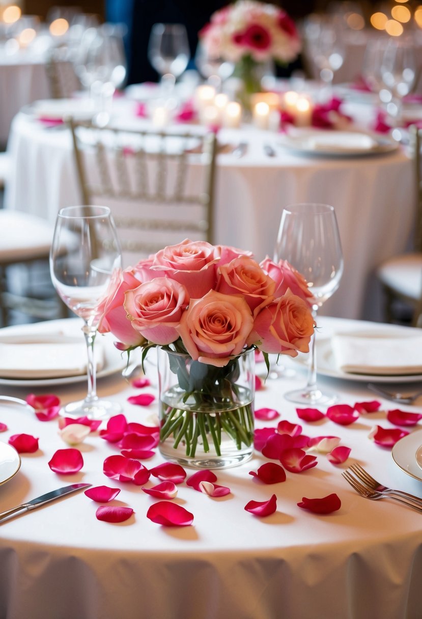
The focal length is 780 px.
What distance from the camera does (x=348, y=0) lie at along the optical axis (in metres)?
9.37

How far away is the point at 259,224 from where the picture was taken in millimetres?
2729

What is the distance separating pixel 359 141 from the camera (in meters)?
3.00

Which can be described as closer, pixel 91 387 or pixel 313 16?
pixel 91 387

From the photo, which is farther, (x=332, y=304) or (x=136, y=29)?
(x=136, y=29)

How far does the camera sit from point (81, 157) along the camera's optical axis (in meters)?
2.76

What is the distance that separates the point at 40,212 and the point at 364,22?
7.34 m

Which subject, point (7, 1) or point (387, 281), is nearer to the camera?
point (387, 281)

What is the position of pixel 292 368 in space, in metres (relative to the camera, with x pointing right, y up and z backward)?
(0.15, -0.11, -1.39)

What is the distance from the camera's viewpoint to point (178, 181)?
104 inches

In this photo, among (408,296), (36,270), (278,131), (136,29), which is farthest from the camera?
(136,29)

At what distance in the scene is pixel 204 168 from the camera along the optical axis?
273cm

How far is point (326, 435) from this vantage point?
45.0 inches

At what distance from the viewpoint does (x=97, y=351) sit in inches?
54.5

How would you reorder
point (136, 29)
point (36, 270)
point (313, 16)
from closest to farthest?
1. point (36, 270)
2. point (136, 29)
3. point (313, 16)

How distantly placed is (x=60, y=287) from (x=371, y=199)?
72.6 inches

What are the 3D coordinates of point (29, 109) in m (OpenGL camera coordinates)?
(-0.83, 0.91, -3.54)

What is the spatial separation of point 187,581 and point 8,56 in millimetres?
6412

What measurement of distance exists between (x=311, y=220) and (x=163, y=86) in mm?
2780

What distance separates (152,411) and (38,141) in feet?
6.87

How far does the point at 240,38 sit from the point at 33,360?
2395 millimetres

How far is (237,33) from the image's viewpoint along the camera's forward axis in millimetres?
3332

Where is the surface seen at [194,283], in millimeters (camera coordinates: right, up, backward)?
(-20, 33, -970)
